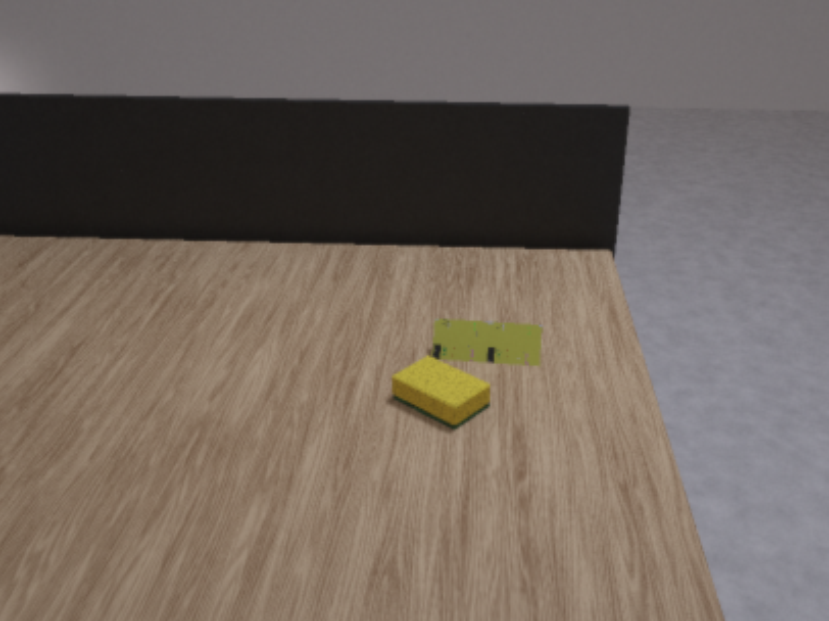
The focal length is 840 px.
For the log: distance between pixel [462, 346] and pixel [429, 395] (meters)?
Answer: 0.152
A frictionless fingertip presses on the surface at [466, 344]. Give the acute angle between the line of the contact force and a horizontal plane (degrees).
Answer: 33
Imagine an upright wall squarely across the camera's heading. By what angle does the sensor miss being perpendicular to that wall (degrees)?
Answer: 62
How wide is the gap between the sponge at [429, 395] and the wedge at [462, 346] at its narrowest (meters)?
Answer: 0.047
